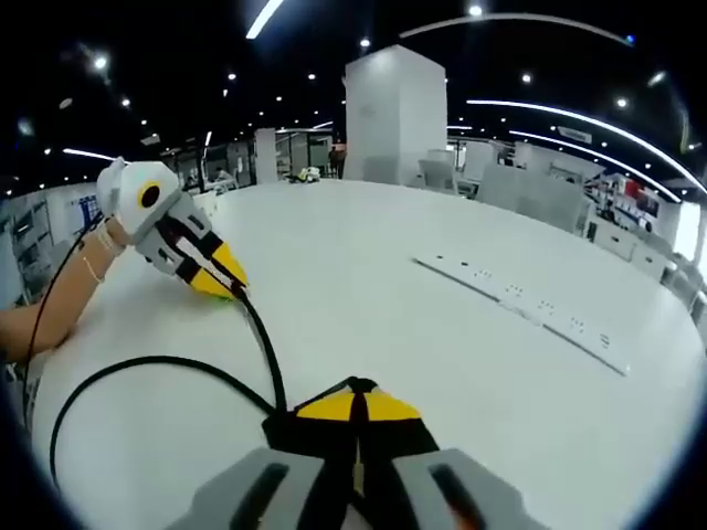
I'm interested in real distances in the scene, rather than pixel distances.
[request] distance between the spot at [298, 146] and the spot at [428, 307]?
[reply] 7.65 m
[request] What depth would a depth sensor at the camera report for the spot at [283, 157]?
[reply] 6.47 m
[request] In this picture, how far from the camera is the spot at [294, 405]?
[reply] 0.12 m
[request] Depth difference? the spot at [298, 146] vs. the spot at [439, 199].
[reply] 5.52 m
[request] Which is closer to the camera if you compare the spot at [413, 177] and the spot at [472, 116]?
[reply] the spot at [413, 177]
[request] How far away from the viewer does the spot at [428, 307] sit?
[reply] 0.20 m
